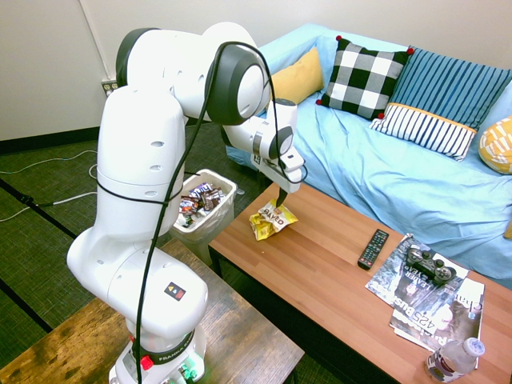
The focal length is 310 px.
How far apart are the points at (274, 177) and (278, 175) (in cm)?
2.2
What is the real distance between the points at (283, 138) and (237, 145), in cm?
12.6
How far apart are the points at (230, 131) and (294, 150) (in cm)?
21.4
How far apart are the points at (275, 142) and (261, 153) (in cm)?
5.1
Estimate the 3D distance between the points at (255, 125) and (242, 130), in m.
0.04
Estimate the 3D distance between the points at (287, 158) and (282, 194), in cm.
13.3
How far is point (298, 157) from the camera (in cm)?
90.2
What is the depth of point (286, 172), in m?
0.89
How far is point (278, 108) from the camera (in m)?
0.81
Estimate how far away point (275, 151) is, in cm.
78.5
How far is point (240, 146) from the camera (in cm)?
82.1
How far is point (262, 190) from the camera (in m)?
1.07
